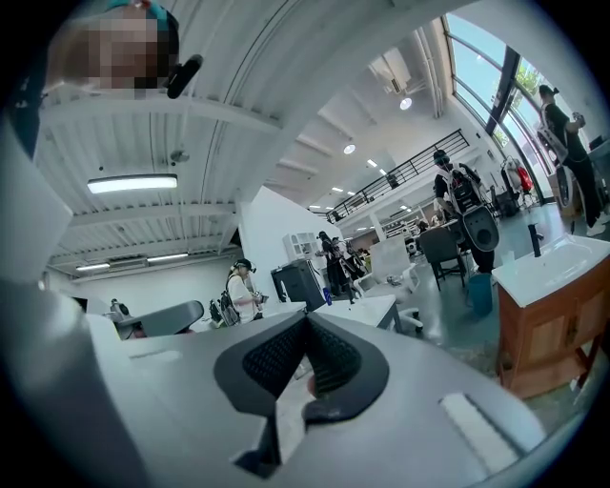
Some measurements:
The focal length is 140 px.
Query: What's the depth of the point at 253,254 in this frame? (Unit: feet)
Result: 7.6 feet
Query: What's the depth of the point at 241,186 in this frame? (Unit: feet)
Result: 7.6 feet
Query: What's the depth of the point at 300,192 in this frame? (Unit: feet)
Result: 29.5 feet
